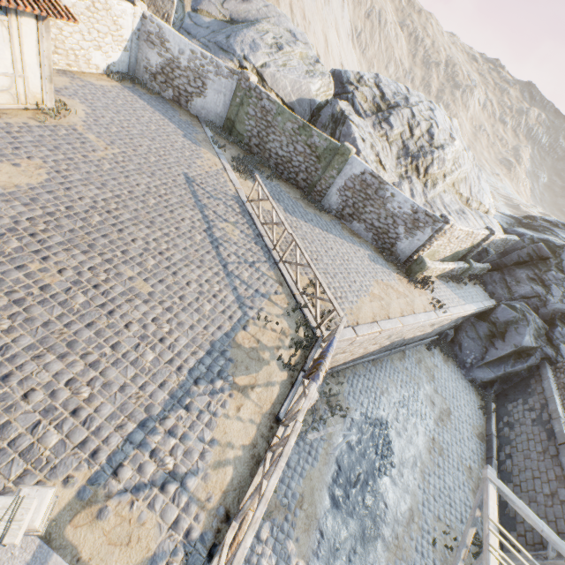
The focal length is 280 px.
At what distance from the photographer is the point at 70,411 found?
16.0 feet

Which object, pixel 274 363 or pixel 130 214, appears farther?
pixel 130 214

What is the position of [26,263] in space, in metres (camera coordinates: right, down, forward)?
(-5.62, -0.42, 6.19)

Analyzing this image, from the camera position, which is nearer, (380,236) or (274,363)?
(274,363)

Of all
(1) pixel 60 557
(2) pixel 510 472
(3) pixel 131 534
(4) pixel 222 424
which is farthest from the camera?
(2) pixel 510 472

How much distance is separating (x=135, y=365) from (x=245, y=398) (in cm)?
248

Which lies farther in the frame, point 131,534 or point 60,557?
point 131,534

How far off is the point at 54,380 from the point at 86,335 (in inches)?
39.9

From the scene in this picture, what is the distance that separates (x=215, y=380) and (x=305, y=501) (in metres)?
5.52

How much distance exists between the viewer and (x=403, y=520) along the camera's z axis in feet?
31.8

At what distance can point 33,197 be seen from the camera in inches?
291

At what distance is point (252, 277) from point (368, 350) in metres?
6.50

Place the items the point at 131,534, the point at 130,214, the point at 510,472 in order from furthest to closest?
1. the point at 510,472
2. the point at 130,214
3. the point at 131,534

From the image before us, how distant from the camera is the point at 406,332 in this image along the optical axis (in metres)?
12.8

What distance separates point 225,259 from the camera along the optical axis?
926 cm

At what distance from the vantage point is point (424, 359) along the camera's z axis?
1642cm

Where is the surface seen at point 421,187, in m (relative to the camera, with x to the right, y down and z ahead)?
(9.25, -6.31, 18.80)

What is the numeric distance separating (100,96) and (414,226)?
15.7 m

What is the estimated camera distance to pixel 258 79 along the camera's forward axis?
51.0 feet

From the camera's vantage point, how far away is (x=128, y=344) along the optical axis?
19.9 feet

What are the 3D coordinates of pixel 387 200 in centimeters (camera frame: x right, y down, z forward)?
(523, -409, 1413)

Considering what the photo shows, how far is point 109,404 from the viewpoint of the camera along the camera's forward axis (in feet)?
17.1

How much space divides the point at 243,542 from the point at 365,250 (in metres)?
12.9
